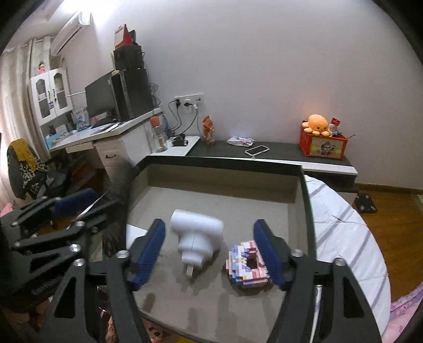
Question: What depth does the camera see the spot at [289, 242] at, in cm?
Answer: ~17 cm

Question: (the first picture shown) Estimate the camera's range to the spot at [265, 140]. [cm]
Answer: ~116 cm

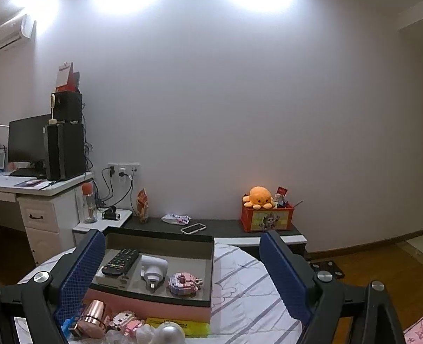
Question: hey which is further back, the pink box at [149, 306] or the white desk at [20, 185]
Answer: the white desk

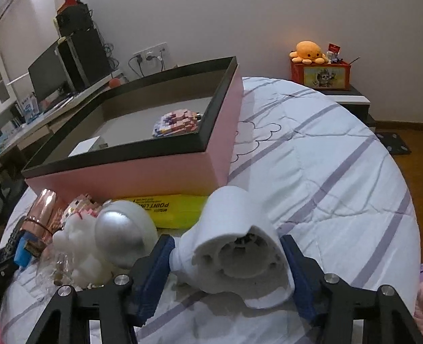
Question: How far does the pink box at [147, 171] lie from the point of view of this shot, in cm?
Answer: ~14 cm

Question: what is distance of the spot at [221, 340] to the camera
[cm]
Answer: ~8 cm

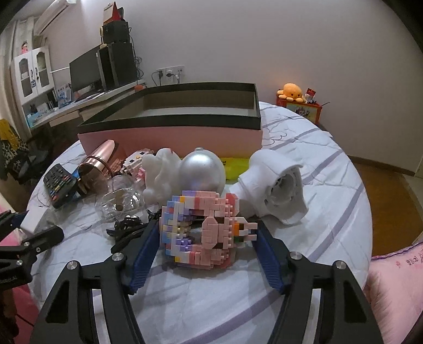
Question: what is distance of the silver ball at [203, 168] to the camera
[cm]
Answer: ~13 cm

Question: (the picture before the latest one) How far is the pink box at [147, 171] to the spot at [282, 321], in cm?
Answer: ~13 cm

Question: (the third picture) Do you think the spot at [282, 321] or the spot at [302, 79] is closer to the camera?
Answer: the spot at [282, 321]

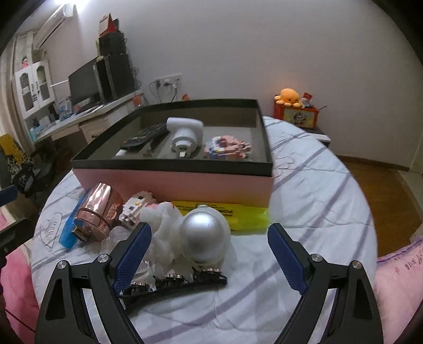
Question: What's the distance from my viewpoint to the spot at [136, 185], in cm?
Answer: ~17 cm

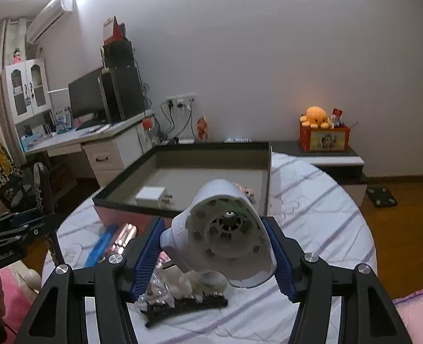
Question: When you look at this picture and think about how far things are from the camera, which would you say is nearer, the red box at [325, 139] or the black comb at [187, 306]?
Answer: the black comb

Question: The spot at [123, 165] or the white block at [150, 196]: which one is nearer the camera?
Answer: the white block at [150, 196]

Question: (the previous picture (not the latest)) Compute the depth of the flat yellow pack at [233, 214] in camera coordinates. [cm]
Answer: ~14 cm

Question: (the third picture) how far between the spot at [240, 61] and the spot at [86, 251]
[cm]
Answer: ~129 cm

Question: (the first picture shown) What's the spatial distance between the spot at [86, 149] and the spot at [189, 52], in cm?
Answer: ~104 cm

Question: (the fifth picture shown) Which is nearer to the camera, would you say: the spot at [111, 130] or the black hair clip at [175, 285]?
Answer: the black hair clip at [175, 285]

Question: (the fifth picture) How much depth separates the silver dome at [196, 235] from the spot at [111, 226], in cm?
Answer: ~3 cm

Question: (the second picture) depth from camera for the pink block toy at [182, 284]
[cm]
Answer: ~36 cm

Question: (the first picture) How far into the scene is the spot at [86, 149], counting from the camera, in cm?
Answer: ~97 cm

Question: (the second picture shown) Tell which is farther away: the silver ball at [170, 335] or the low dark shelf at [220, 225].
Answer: the low dark shelf

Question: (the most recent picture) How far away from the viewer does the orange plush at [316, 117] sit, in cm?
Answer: ~103 cm

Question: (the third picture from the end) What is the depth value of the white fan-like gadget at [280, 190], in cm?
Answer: ~12 cm

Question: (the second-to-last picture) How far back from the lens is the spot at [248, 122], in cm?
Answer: ~31 cm

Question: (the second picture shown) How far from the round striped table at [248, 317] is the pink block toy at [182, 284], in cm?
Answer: ~14 cm

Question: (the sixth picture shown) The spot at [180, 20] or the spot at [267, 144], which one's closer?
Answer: the spot at [267, 144]

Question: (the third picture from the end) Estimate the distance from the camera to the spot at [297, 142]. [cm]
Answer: ~23 cm

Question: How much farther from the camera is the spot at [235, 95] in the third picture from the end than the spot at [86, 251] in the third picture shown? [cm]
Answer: 24 cm

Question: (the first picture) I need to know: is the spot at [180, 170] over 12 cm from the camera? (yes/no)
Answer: yes

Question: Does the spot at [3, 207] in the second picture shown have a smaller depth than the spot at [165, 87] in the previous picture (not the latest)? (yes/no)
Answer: no

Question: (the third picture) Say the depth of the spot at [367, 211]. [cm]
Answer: ~11 cm

